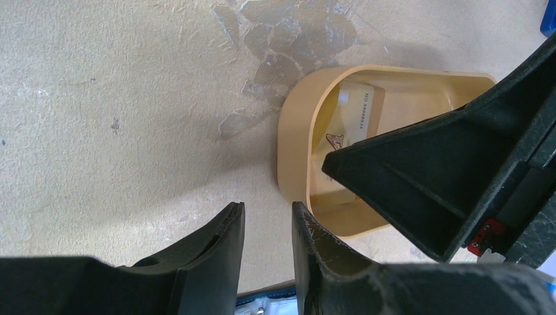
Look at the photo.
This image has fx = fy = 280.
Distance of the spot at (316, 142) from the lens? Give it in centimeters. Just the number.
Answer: 18.7
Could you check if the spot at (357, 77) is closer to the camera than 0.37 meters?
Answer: Yes
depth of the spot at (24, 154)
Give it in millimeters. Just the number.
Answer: 122
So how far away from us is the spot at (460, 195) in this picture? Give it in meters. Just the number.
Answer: 0.118
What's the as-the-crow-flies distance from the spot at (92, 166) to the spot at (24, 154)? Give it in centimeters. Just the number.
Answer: 2.5
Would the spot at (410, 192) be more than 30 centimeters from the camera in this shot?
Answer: No
